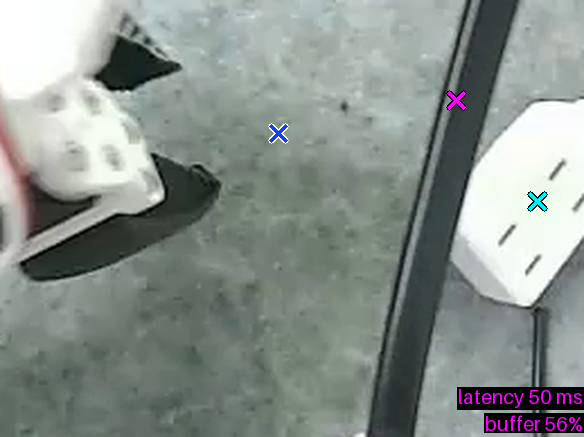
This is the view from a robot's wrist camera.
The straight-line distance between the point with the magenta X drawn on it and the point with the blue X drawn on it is 164mm.
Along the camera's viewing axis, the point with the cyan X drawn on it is 250mm out.
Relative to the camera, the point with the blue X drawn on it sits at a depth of 280mm.
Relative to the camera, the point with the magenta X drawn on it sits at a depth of 118mm.
